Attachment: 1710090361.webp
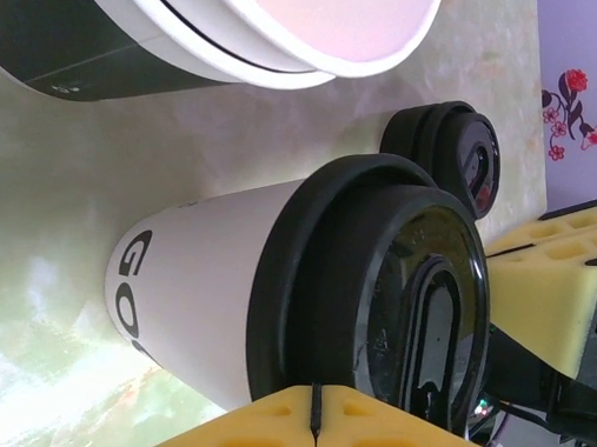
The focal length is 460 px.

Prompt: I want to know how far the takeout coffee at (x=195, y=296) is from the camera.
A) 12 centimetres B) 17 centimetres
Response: A

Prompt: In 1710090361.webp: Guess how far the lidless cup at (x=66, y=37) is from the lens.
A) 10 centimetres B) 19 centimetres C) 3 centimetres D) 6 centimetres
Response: A

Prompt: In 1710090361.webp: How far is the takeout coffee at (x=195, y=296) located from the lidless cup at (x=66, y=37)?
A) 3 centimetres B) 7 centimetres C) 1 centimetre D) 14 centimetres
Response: B

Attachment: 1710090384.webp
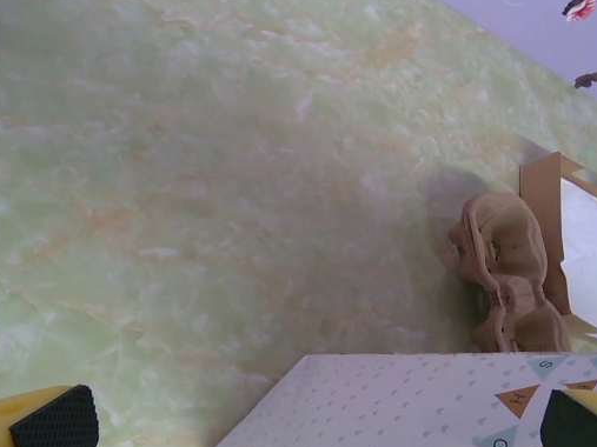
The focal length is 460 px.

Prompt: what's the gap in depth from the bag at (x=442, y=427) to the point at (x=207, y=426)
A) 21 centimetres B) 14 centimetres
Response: B

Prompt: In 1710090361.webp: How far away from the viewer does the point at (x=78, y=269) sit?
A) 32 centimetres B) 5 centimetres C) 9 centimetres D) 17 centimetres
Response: D

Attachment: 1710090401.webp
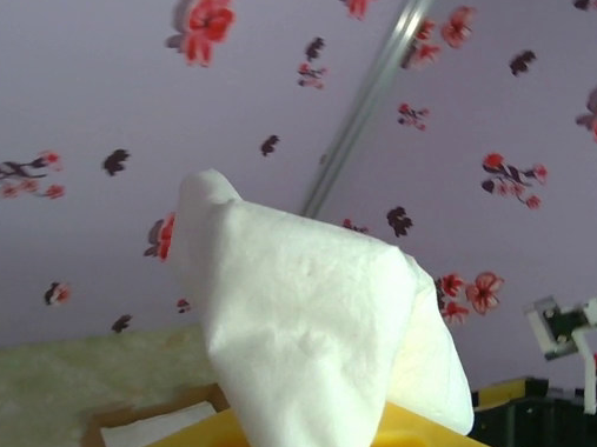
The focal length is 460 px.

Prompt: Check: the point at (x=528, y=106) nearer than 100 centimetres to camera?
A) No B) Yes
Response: B

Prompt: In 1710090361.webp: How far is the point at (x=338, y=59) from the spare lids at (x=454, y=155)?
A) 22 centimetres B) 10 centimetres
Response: A

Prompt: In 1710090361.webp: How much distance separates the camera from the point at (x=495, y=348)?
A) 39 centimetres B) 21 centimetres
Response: A

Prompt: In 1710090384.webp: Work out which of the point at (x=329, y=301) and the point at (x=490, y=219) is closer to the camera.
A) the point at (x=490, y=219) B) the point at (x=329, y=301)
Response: B

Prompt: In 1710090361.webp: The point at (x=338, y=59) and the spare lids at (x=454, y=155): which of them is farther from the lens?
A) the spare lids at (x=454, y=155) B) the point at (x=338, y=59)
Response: A

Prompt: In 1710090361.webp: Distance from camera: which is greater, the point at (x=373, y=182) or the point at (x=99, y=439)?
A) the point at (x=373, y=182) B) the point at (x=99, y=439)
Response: B

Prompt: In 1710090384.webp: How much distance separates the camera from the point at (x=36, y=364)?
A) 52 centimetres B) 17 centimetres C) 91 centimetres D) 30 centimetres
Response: D

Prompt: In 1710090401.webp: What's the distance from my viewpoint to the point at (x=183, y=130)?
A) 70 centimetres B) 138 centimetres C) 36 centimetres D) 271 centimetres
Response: A

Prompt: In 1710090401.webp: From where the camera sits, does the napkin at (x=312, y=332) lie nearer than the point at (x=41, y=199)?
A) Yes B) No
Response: A

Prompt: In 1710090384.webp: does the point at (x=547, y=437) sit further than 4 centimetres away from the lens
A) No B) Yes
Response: B

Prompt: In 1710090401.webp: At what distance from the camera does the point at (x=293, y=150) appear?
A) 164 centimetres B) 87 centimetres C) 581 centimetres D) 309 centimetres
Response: B

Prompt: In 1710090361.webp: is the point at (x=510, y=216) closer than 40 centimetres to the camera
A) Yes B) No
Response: B

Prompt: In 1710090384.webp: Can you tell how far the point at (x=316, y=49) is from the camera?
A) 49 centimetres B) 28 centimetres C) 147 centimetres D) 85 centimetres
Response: A

